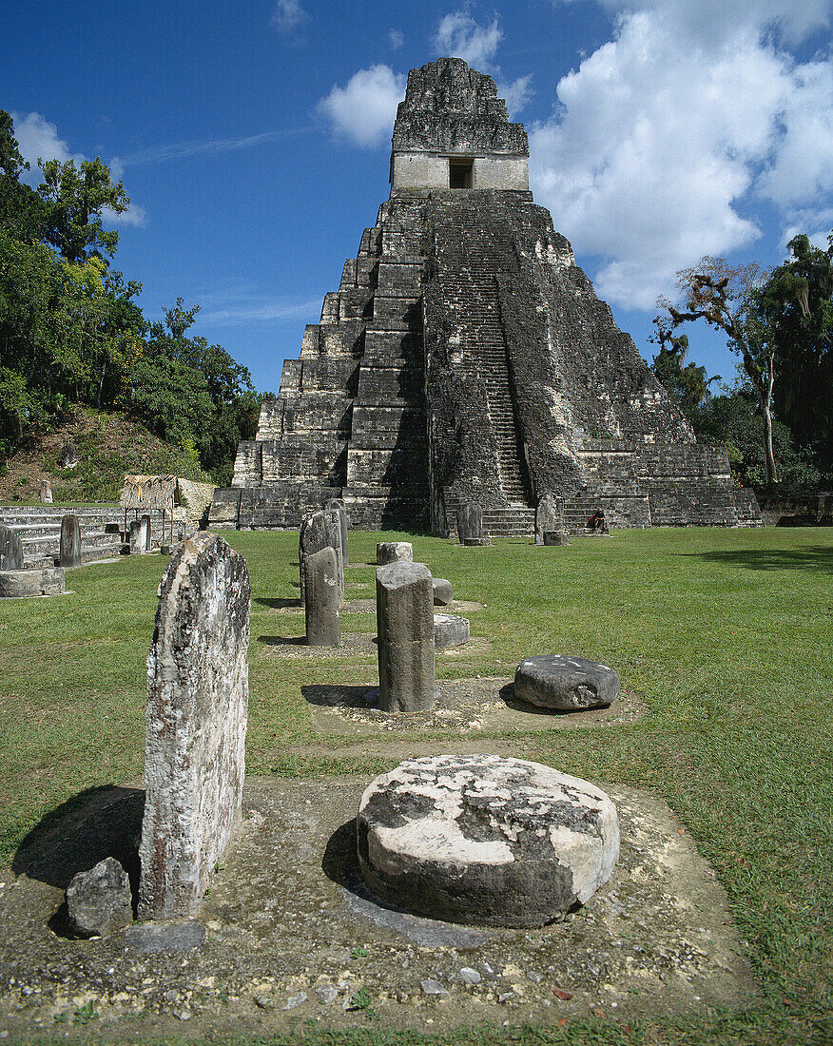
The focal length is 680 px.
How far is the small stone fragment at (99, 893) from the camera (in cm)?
234.0
